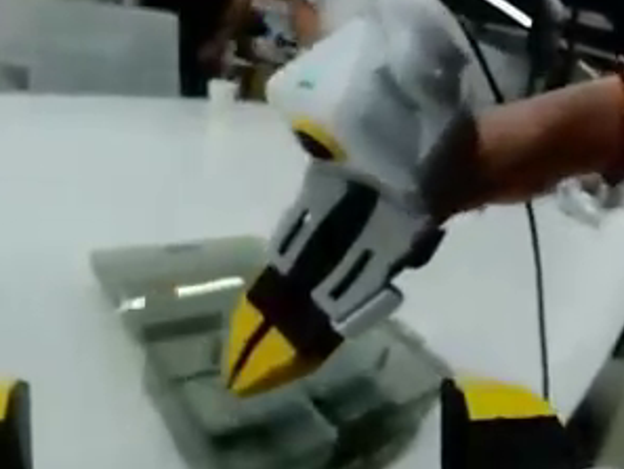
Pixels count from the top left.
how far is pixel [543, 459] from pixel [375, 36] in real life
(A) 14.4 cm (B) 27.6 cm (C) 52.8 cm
A

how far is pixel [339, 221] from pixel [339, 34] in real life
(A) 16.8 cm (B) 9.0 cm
B

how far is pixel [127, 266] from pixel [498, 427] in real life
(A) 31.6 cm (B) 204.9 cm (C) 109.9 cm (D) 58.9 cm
A

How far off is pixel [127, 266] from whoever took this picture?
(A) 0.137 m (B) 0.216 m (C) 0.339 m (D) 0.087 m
C

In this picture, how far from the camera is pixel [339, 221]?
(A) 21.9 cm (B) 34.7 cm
A

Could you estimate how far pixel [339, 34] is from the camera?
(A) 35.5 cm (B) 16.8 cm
B

